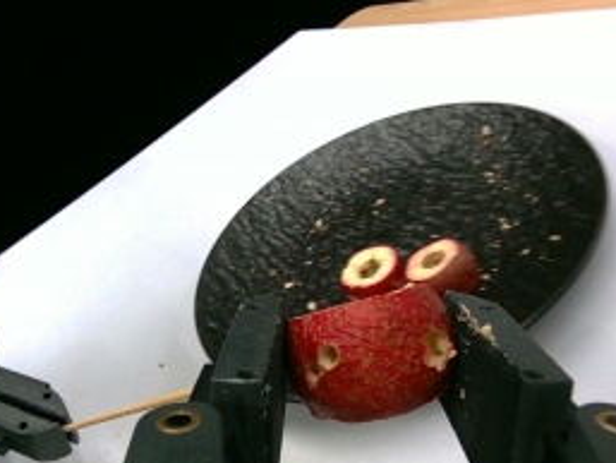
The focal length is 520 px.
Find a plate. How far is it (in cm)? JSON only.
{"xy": [485, 181], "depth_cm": 26.5}
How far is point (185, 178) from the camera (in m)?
0.478
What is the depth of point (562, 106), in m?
0.302
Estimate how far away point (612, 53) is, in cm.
31.8
